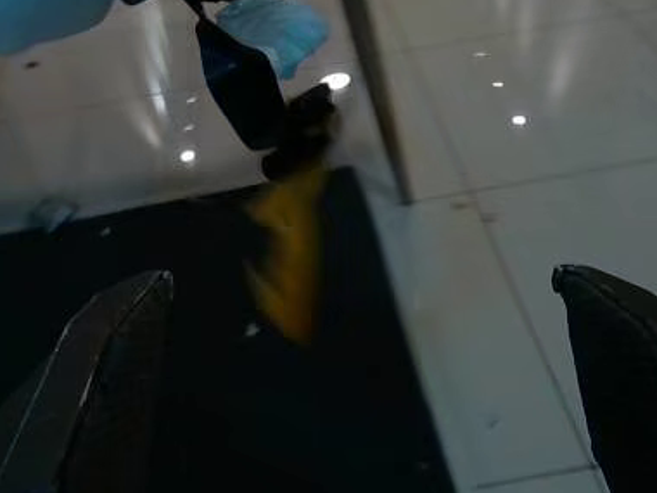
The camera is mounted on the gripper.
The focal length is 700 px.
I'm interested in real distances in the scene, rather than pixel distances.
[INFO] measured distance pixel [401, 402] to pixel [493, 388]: 11.8 centimetres
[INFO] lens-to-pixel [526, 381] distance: 89.4 centimetres
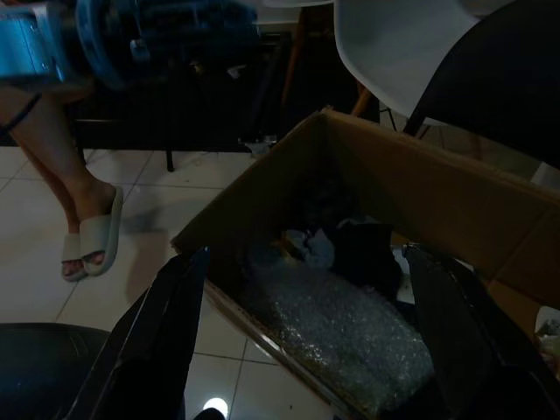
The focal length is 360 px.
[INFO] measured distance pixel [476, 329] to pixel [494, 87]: 46.9 centimetres
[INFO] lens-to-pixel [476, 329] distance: 7.0 centimetres
